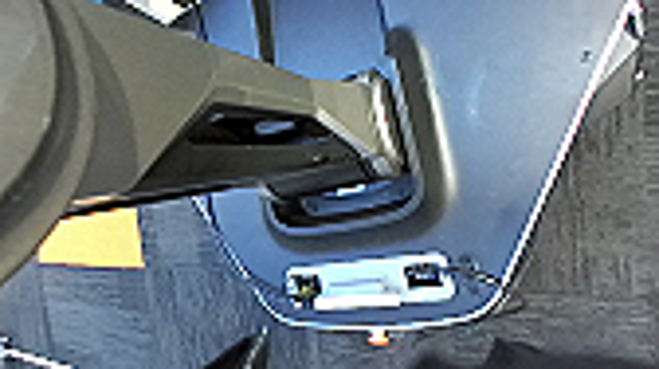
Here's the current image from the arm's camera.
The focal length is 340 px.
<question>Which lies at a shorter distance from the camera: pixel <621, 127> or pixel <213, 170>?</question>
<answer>Of pixel <621, 127> and pixel <213, 170>, the shallower in depth is pixel <213, 170>.</answer>
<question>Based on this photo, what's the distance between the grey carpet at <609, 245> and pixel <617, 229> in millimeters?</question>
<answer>Pixel <617, 229> lies at a distance from the grey carpet at <609, 245> of about 29 mm.</answer>
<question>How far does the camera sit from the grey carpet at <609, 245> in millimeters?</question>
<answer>The camera is separated from the grey carpet at <609, 245> by 571 mm.</answer>
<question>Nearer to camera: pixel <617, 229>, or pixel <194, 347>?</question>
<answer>Checking pixel <617, 229> against pixel <194, 347>, the one with less depth is pixel <617, 229>.</answer>
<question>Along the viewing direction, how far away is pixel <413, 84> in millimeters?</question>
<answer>The distance from the camera to pixel <413, 84> comes out to 414 mm.</answer>
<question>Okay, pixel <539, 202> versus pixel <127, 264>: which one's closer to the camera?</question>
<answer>Weighing pixel <539, 202> against pixel <127, 264> for camera distance, the nearer is pixel <539, 202>.</answer>
